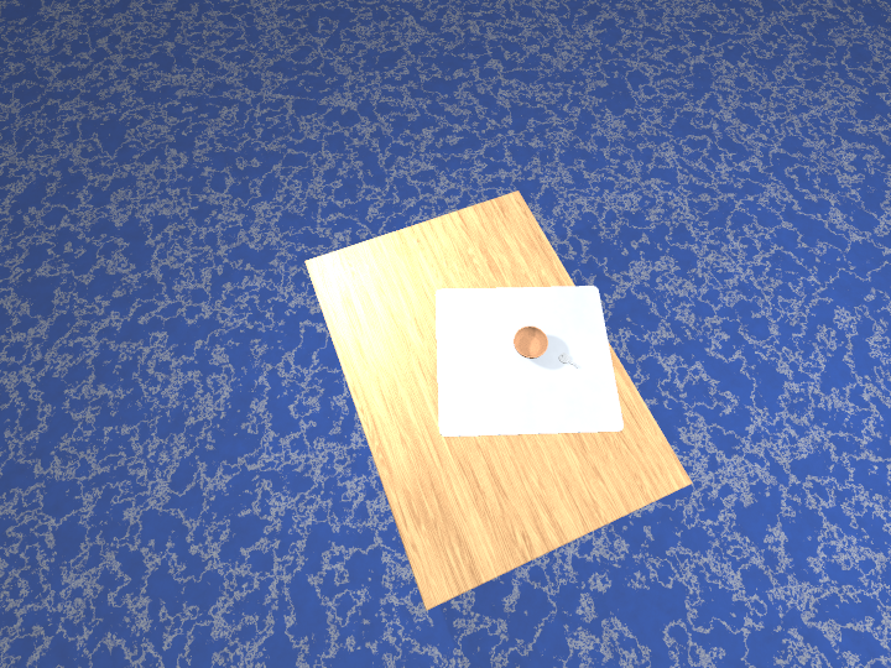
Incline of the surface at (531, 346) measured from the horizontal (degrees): 1 degree
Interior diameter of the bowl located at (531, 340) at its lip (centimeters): 7.8 cm
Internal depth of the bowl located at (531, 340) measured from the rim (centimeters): 2.3 cm
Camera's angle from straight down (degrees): 23 degrees
